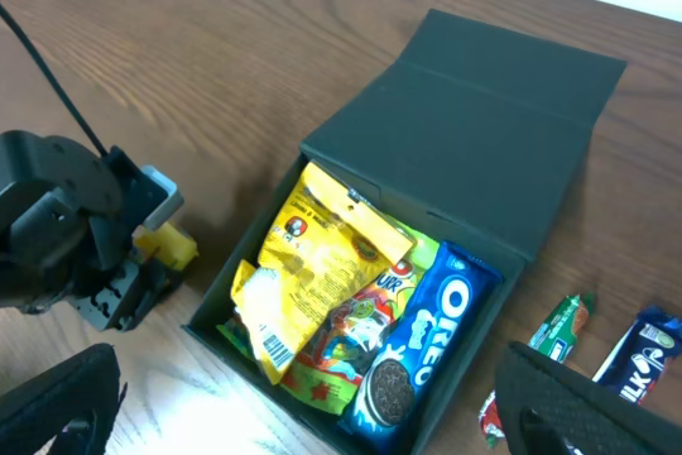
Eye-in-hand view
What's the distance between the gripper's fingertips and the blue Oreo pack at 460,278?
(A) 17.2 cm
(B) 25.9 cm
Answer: B
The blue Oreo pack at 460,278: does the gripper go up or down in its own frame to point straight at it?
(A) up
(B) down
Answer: B
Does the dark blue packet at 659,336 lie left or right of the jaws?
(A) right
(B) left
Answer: A
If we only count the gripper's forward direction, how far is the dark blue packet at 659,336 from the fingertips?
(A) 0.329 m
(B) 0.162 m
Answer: B
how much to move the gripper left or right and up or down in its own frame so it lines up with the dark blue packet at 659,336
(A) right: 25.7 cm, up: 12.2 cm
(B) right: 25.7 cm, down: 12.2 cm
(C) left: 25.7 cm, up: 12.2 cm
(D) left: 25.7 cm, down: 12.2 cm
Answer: B
